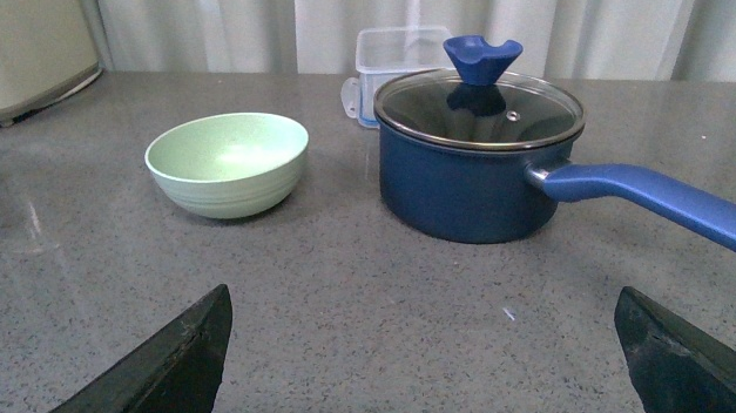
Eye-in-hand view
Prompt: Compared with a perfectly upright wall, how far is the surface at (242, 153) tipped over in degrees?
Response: 35°

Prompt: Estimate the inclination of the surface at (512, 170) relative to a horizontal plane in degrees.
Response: 88°

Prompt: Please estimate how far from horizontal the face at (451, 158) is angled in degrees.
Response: 82°

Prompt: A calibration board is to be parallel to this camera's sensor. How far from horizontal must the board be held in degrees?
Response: 57°

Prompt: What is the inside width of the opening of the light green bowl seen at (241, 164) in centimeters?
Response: 12.6 cm

